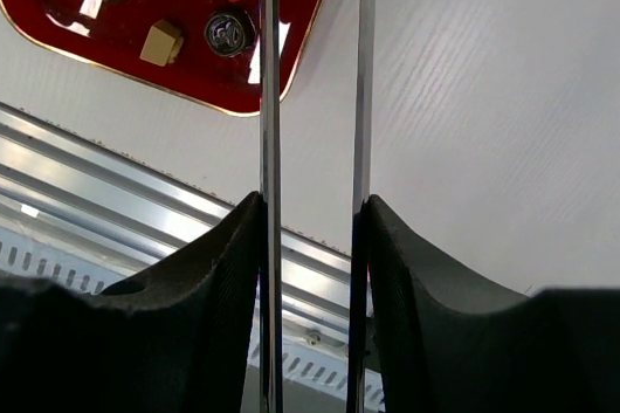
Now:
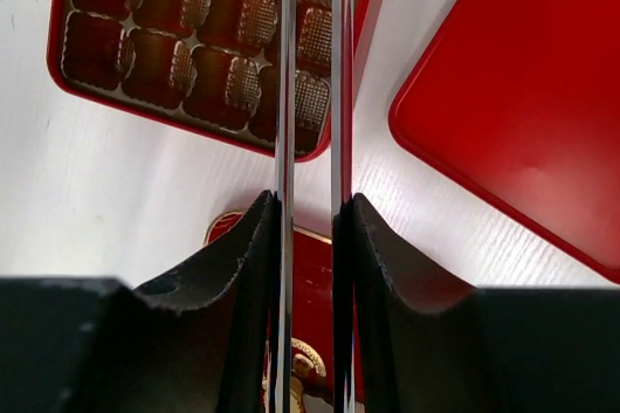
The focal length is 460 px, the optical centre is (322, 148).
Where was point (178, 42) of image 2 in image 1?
out of view
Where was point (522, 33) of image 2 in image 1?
out of view
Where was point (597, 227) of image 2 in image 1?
out of view
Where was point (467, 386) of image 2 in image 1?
on the gripper
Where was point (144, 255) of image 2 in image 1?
out of view
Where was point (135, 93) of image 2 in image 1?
out of view
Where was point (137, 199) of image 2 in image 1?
out of view
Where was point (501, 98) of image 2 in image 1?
out of view
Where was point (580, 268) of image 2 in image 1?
out of view
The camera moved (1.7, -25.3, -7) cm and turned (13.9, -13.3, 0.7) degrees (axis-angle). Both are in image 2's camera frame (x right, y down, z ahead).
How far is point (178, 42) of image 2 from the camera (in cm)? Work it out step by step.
In image 1: out of view, so can't triangulate
Depth by eye ≈ 28.2 cm
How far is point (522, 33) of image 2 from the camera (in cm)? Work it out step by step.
In image 1: out of view, so can't triangulate
Depth by eye ≈ 26.4 cm
